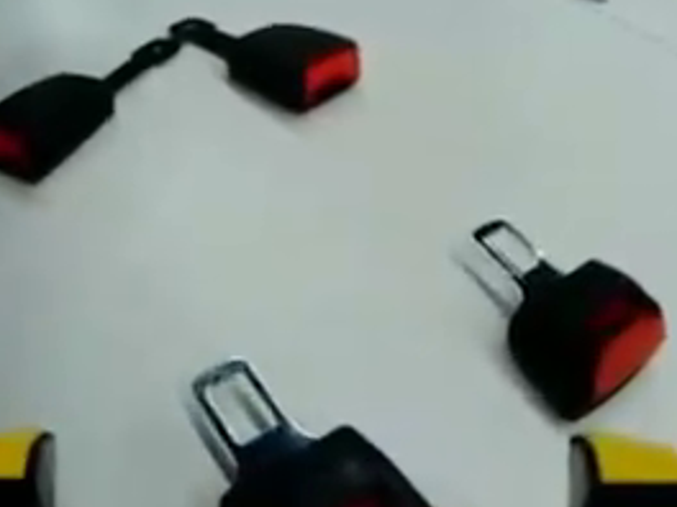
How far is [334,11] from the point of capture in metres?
0.395

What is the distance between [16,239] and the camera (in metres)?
0.217

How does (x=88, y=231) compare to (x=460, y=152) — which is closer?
(x=88, y=231)

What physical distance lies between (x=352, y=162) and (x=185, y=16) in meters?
0.224

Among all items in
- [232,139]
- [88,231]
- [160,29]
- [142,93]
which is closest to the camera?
[88,231]

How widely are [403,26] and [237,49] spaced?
0.471 ft

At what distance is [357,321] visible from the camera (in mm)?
200

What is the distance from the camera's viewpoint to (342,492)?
128 millimetres

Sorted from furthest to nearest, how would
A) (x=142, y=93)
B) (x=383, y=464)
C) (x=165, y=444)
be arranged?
(x=142, y=93) > (x=165, y=444) > (x=383, y=464)

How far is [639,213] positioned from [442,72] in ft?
0.512

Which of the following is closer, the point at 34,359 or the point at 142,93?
the point at 34,359

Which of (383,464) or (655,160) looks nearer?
(383,464)

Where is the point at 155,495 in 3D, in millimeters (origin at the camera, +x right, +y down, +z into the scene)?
(-55, 77, 149)

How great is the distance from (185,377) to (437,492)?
0.303ft

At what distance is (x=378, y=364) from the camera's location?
0.188 m

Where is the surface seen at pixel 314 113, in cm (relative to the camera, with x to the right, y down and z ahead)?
(-1.3, -7.7, 29.1)

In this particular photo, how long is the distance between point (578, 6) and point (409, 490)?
0.481 m

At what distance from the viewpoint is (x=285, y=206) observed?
0.789 feet

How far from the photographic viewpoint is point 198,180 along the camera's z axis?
0.250 meters

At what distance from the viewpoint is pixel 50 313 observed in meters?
0.192

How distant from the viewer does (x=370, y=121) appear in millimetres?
289

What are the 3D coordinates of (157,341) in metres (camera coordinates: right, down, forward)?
(-0.065, 0.033, 0.188)

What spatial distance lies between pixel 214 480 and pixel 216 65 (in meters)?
0.263
